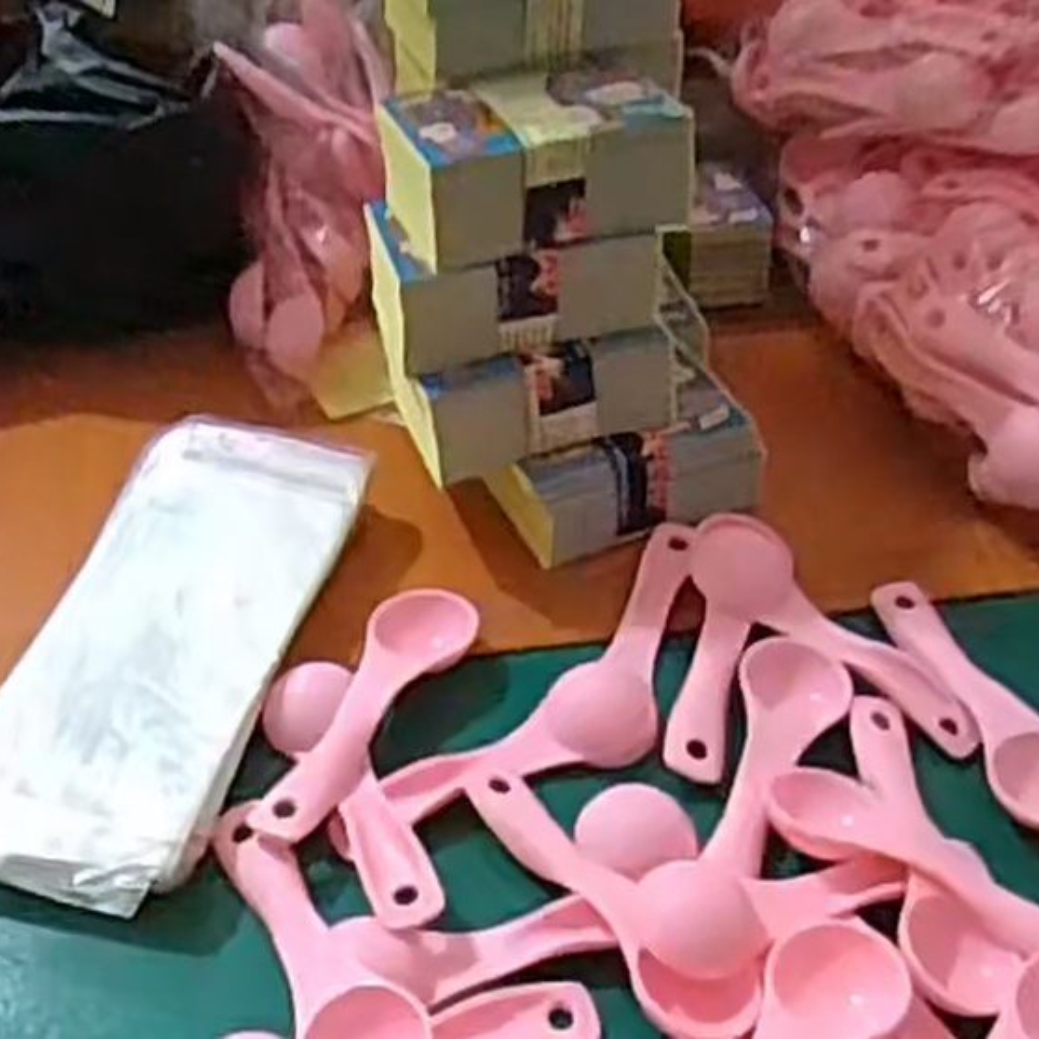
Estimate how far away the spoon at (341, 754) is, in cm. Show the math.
Opposite edges: (453, 593), (253, 833)
Real size across the view ≈ 10.2 cm
Size in pixels = √((453 - 253)² + (833 - 593)²) = 312 px
Focal length ≈ 1440 px
Distance = focal length · real size / size in pixels = 1440 · 10.2 / 312 = 47.1 cm
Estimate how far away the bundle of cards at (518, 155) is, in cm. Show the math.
Opposite edges: (384, 193), (695, 135)
Real size across the view ≈ 10.8 cm
Size in pixels = √((695 - 384)² + (193 - 135)²) = 316 px
Distance = focal length · real size / size in pixels = 1440 · 10.8 / 316 = 49.2 cm
